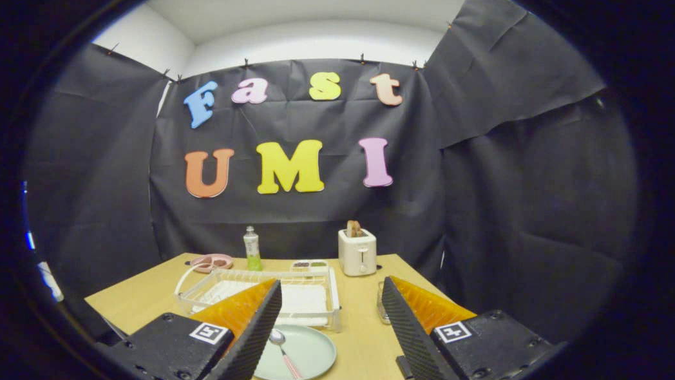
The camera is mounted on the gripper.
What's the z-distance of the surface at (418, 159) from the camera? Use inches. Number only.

44.5

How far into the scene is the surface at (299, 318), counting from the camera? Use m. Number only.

0.377

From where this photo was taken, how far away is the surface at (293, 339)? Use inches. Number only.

12.0

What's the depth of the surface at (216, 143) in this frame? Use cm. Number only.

102.2

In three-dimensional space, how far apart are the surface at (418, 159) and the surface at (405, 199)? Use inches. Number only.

11.0

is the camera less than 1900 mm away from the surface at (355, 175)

Yep.

